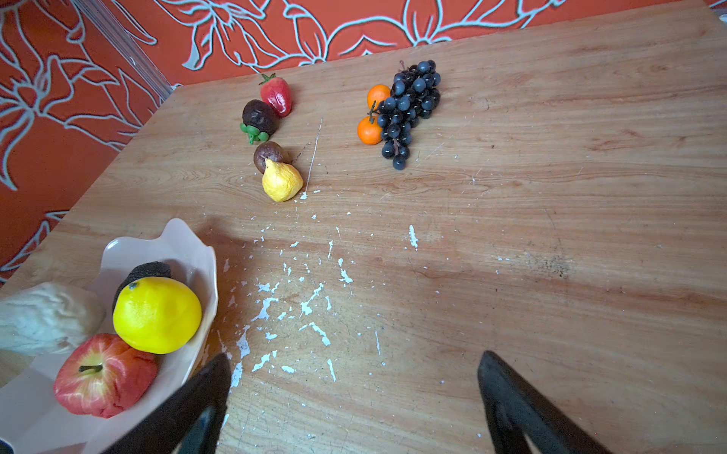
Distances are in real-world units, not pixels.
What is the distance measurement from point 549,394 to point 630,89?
1.222 ft

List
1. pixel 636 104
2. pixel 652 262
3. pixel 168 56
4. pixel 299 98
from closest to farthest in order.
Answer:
pixel 652 262 → pixel 636 104 → pixel 299 98 → pixel 168 56

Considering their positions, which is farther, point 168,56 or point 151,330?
point 168,56

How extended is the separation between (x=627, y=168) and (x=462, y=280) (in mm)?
216

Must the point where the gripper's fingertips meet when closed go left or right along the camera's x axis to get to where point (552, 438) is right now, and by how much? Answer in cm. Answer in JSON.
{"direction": "right", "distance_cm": 4.8}

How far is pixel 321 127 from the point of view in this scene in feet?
1.517

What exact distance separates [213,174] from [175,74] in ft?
1.513

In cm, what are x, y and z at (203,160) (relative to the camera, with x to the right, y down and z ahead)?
(-30.4, -11.0, 51.0)

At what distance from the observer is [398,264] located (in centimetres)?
28.9

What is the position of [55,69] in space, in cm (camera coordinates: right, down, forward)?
(-66.0, -30.9, 56.1)

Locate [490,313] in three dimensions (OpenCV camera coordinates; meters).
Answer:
(0.127, 0.083, 0.239)

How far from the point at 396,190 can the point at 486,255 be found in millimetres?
133

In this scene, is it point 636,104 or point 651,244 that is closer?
point 651,244

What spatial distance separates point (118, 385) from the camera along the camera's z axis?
0.795 feet

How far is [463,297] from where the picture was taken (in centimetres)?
25.2

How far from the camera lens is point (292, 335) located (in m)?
0.278

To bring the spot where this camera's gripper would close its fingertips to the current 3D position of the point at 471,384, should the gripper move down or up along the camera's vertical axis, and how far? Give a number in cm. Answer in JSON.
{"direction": "down", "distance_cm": 8.1}

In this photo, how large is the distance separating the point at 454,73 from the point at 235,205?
424 millimetres

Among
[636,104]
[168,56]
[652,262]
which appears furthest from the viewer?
[168,56]

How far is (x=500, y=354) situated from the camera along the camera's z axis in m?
0.220

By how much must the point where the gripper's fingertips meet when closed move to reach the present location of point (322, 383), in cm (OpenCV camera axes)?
(-3.0, 9.8, 15.2)

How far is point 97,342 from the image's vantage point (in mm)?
254

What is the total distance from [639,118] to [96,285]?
704mm

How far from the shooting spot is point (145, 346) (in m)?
0.252

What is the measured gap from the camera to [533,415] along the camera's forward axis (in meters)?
0.067

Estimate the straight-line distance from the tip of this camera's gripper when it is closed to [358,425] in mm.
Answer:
173

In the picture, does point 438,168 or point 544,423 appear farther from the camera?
point 438,168
